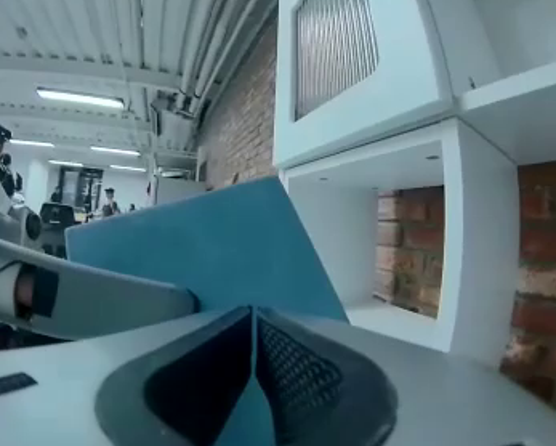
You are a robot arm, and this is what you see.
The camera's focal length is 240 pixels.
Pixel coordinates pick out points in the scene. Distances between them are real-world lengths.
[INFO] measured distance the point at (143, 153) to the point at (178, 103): 0.9 metres
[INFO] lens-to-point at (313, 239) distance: 0.4 metres
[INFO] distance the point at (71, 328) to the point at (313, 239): 0.4 metres
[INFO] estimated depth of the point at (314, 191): 0.4 metres
